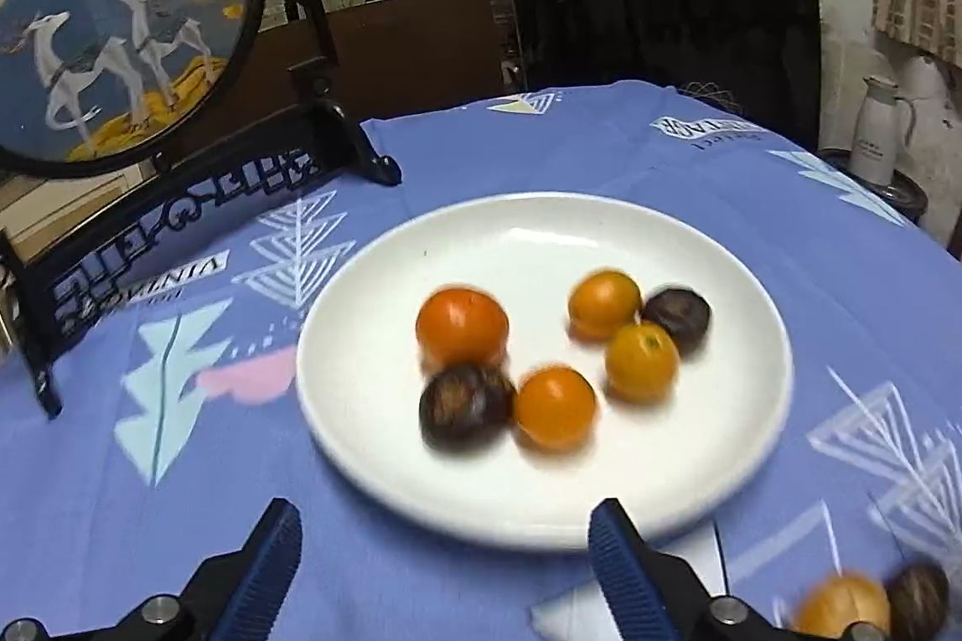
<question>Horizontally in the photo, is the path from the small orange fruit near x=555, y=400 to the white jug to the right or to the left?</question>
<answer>Right</answer>
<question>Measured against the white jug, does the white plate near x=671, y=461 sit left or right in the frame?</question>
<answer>Left</answer>
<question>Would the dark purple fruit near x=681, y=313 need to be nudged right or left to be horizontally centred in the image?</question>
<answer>Left</answer>
